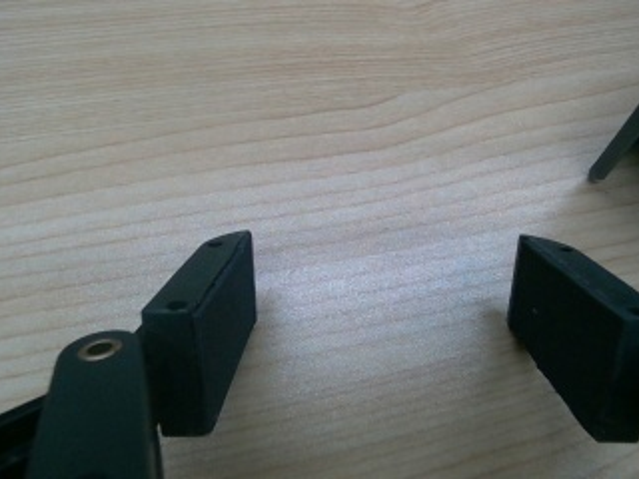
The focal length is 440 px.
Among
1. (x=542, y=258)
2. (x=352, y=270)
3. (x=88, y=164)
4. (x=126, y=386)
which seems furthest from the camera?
(x=88, y=164)

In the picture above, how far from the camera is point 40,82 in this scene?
0.505ft

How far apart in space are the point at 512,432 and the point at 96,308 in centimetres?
10.5

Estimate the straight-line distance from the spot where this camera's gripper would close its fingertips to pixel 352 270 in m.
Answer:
0.007

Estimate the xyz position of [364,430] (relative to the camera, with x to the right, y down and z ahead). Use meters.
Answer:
(0.010, 0.043, 0.097)

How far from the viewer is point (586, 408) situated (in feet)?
0.220

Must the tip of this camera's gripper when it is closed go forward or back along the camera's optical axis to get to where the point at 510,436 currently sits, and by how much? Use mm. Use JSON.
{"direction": "back", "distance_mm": 18}

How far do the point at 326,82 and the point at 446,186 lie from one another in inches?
2.25

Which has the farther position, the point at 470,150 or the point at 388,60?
the point at 388,60

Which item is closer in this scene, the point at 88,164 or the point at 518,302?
the point at 518,302

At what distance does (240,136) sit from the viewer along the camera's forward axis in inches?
5.48

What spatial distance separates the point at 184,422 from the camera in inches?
2.77

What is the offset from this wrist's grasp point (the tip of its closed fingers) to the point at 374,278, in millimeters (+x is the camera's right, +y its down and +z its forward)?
(-1, 3, 1)

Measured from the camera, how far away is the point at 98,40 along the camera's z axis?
0.165 metres

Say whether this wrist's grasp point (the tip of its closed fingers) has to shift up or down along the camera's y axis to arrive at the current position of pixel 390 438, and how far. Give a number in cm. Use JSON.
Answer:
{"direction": "down", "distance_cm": 3.7}

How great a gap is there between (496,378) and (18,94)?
0.173m

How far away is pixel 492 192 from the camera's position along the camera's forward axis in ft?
0.412

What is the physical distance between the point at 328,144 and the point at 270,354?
6.7cm

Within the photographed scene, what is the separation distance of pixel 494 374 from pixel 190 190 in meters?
0.096

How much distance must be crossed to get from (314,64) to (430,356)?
0.108m

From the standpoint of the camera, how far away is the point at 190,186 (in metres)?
0.130

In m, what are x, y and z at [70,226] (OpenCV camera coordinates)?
(-0.070, -0.004, 0.125)

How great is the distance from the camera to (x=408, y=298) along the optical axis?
4.36 inches

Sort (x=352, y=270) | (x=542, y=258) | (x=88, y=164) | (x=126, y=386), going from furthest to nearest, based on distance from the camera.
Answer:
(x=88, y=164)
(x=352, y=270)
(x=542, y=258)
(x=126, y=386)

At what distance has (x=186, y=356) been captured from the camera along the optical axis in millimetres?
68

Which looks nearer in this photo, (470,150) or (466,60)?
(470,150)

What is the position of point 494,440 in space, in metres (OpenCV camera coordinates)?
(0.039, 0.045, 0.094)
